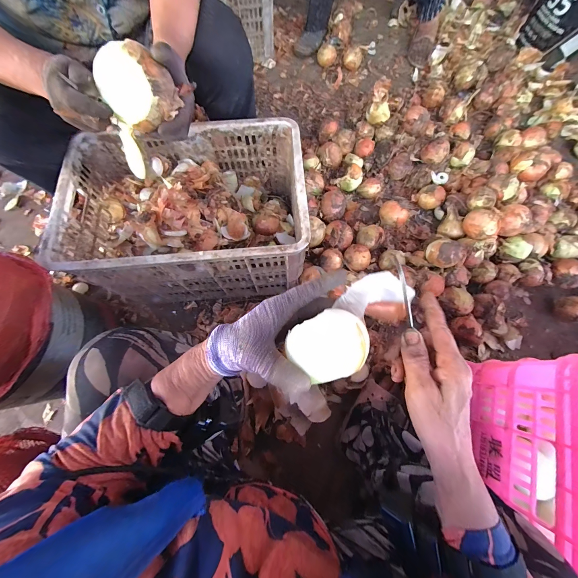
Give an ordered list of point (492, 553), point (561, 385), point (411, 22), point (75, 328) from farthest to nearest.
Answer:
1. point (411, 22)
2. point (75, 328)
3. point (561, 385)
4. point (492, 553)

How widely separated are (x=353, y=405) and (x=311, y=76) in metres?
1.234

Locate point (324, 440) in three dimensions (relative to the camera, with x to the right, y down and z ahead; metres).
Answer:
(0.092, 0.394, 0.651)

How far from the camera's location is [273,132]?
620 mm

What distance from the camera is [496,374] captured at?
1.470ft

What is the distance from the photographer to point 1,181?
852 millimetres

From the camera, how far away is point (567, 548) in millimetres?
280

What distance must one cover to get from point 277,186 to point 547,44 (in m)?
1.276

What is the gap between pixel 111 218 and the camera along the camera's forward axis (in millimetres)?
643

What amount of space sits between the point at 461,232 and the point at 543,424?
0.561 m

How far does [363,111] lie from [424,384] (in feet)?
3.183

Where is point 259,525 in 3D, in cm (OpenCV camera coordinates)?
(-3.2, 25.1, 26.8)

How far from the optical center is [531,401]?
0.379 meters

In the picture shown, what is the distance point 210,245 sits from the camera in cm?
59.8

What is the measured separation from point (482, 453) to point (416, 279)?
0.393 metres

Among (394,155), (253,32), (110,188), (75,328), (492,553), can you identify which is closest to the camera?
(492,553)

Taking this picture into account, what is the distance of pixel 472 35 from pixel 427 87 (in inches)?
13.81

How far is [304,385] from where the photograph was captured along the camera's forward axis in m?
0.224

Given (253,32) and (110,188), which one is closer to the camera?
(110,188)

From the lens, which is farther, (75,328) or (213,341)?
(75,328)

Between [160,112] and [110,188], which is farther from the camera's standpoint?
[110,188]

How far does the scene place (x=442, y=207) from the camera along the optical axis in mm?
809

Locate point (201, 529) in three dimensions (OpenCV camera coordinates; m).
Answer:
(-0.077, 0.212, 0.221)
